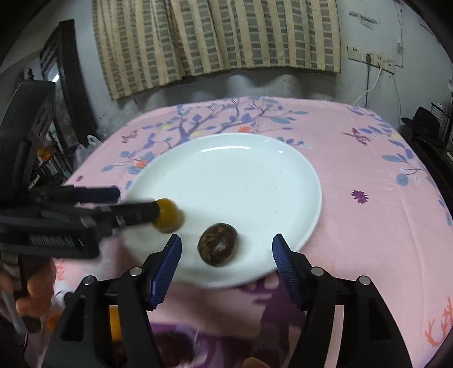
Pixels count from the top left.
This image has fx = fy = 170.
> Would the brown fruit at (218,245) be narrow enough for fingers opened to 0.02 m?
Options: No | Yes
No
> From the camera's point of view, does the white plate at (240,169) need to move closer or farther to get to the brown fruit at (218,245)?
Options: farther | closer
closer
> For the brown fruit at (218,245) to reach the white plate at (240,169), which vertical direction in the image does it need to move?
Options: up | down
up
